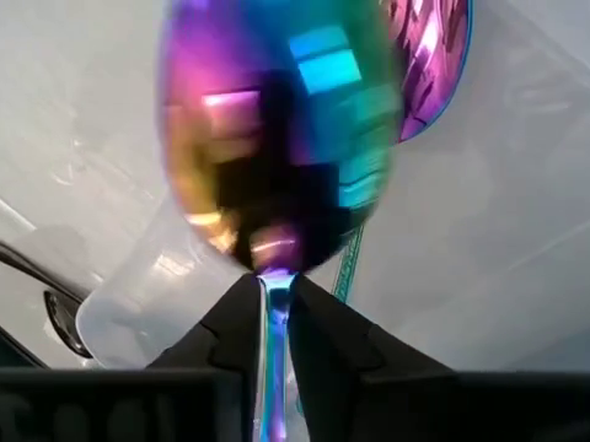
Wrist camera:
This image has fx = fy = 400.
In this wrist-cam shot, should you move up or down to point straight at the rainbow spoon at (283,136)? -> up
